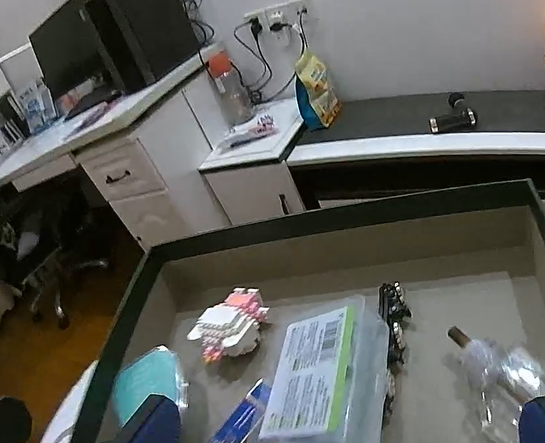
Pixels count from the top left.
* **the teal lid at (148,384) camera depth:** 0.8 feet
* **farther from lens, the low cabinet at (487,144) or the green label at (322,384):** the low cabinet
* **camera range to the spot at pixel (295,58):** 4.3 feet
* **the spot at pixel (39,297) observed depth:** 6.2 feet
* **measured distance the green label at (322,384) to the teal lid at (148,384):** 0.4 feet
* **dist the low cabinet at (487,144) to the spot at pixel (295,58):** 2.3 feet
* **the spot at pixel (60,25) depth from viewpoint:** 4.4 feet
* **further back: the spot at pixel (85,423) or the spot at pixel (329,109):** the spot at pixel (329,109)
